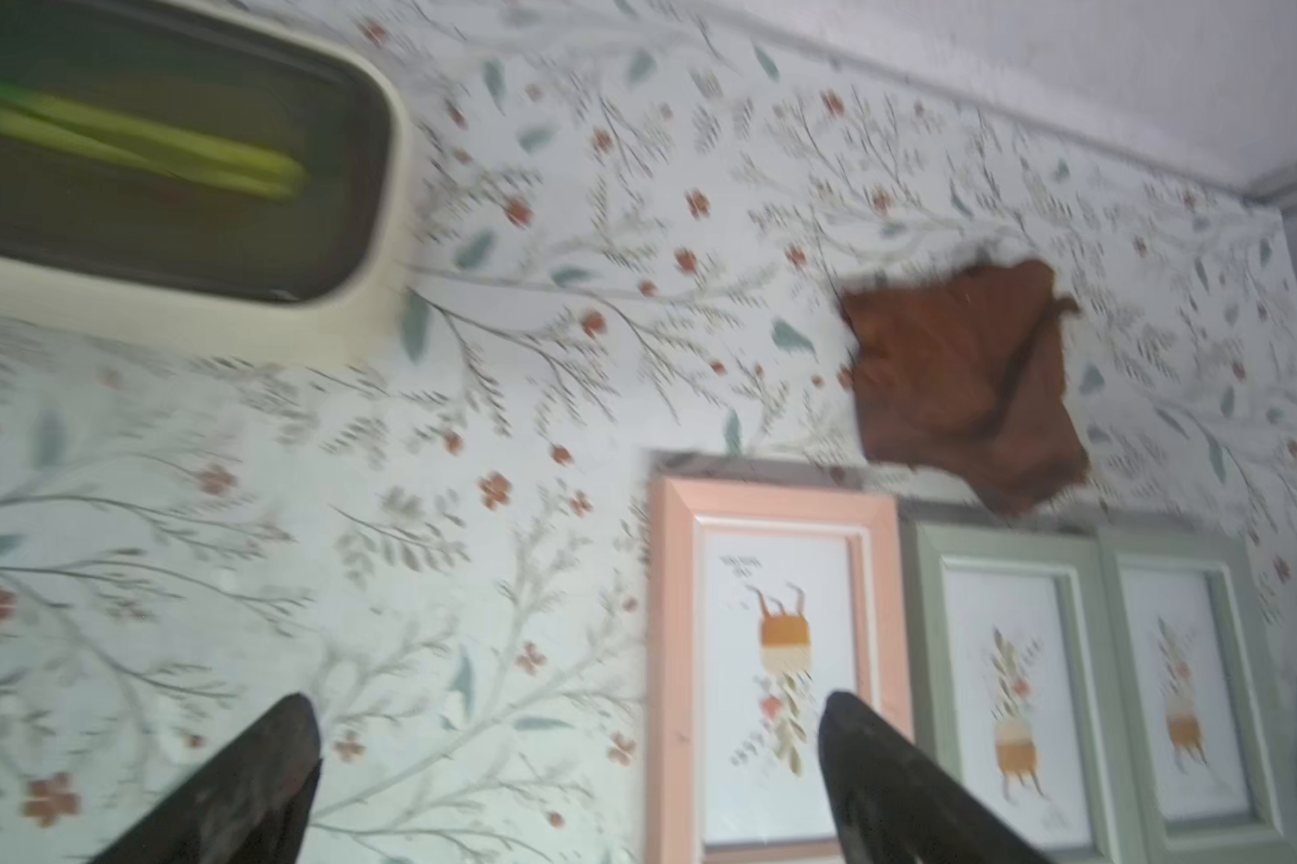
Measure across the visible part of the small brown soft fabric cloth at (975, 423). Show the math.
True size ≈ 14.6 cm
Edge pixels: (955, 275), (987, 506)
Size in the image = sqrt((987 - 955)^2 + (506 - 275)^2) = 233 px
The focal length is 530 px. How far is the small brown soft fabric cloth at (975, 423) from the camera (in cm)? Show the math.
Depth = focal length * true size / size in the image = 530 * 14.6 / 233 = 33.2 cm
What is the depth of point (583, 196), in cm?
30.8
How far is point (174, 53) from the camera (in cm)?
20.1
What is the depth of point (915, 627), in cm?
30.1
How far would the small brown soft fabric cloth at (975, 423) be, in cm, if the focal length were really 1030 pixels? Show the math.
Depth = focal length * true size / size in the image = 1030 * 14.6 / 233 = 64.5 cm
